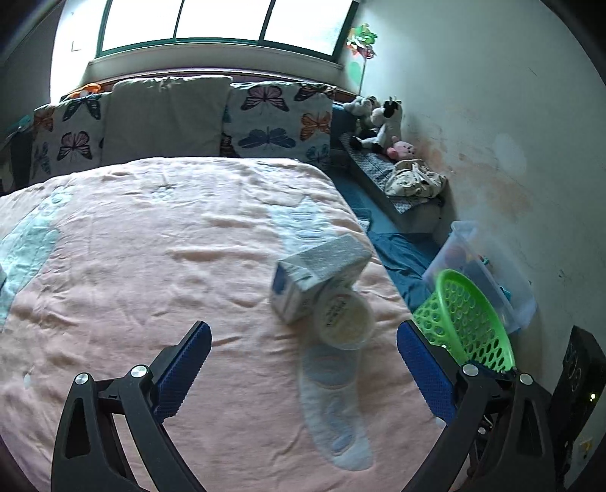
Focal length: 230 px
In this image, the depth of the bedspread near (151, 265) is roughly 0.24 m.
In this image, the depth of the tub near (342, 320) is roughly 0.24 m.
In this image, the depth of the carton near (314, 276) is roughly 0.21 m.
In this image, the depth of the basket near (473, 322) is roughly 0.40 m.
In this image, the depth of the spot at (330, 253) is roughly 0.24 m.
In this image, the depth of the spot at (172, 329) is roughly 0.20 m.
